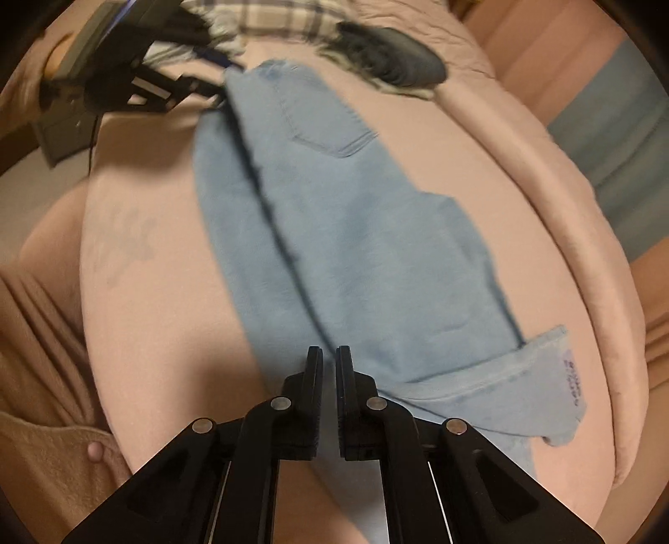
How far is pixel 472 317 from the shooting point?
0.171m

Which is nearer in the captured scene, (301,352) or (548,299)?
(301,352)

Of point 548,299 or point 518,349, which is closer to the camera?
point 518,349

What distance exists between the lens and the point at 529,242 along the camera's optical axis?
27.3 centimetres

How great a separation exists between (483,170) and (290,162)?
0.987 feet

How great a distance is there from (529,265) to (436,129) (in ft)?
0.792

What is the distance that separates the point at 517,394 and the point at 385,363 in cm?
13.1

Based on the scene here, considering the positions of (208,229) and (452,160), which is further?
(452,160)

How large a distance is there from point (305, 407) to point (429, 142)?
345mm

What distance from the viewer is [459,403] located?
0.477ft

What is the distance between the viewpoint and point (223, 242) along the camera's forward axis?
0.154 m

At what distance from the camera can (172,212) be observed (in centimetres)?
14.8

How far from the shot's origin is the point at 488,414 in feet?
0.478

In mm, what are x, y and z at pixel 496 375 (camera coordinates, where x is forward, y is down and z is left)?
(159, 72, -130)

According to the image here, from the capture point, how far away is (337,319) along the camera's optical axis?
0.149 metres

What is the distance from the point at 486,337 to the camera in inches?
6.63

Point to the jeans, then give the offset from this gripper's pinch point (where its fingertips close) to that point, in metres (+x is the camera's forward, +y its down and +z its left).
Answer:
(346, 234), offset (0.041, -0.069, -0.010)

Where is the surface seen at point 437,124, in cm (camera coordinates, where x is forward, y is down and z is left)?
(33.0, -25.5, -17.3)
